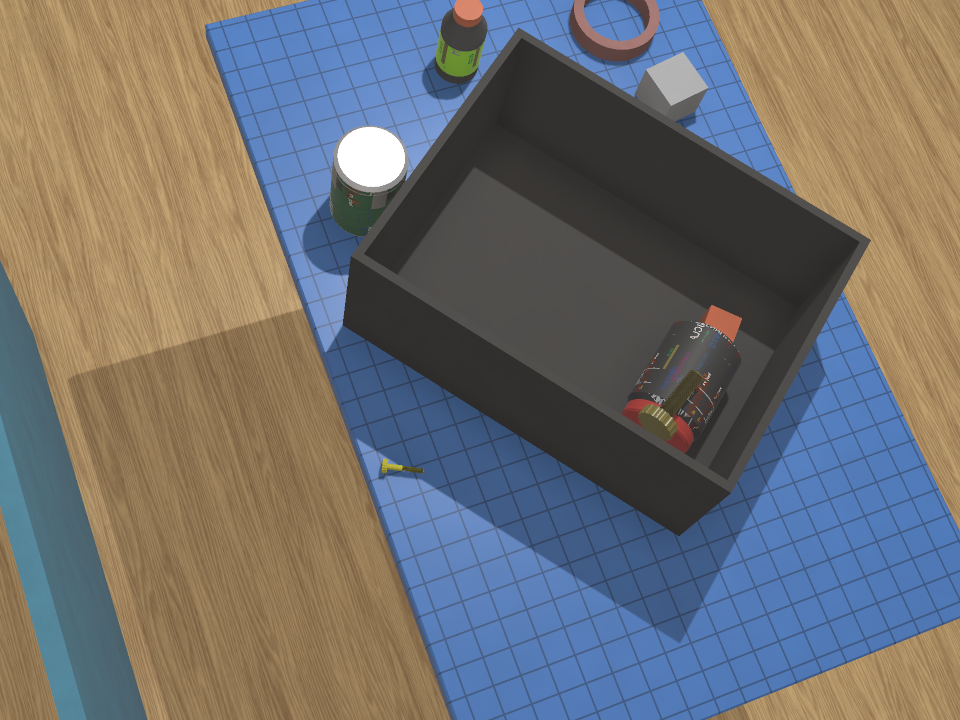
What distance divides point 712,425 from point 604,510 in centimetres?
14.8

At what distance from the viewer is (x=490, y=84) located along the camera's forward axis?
1338 mm

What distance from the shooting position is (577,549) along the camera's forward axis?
4.437ft

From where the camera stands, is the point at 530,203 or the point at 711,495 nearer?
the point at 711,495

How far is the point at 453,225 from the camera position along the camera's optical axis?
1452mm

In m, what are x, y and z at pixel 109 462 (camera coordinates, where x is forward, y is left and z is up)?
(2.043, 0.551, -0.152)

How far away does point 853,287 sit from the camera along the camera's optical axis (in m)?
2.319

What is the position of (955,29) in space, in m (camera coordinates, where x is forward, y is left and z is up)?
(2.536, -0.877, 0.610)

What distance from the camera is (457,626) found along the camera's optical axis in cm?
131.0

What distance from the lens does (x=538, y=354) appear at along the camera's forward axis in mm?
1415

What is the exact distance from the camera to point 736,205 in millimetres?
1382

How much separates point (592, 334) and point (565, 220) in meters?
0.132

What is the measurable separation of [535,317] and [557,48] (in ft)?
1.088

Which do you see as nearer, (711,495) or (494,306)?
(711,495)

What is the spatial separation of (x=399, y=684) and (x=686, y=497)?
848 mm

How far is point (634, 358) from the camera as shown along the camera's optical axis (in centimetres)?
142.8

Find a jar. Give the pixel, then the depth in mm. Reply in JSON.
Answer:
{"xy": [673, 368], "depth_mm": 1346}

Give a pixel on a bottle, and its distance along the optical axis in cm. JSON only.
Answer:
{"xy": [461, 42], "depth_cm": 144.4}

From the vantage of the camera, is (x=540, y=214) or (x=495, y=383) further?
(x=540, y=214)
